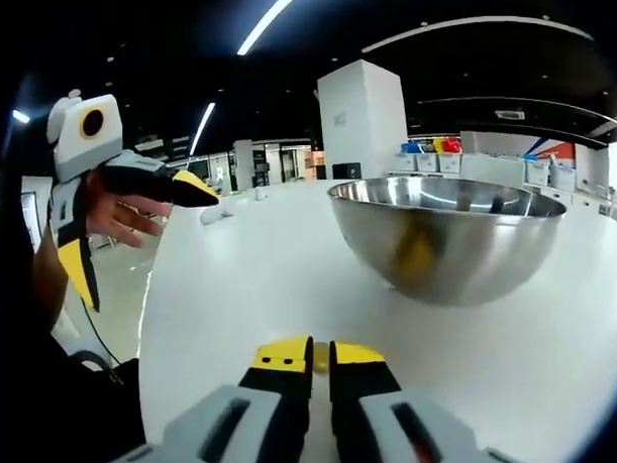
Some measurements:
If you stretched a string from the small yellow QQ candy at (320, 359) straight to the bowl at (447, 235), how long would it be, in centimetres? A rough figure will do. 9 cm
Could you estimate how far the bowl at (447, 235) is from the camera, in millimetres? 72 mm
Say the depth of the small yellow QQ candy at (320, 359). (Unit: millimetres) 107 mm
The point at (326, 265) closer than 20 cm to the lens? No
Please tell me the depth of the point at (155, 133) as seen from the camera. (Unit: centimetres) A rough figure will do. 406 cm
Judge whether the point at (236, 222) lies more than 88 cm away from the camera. No
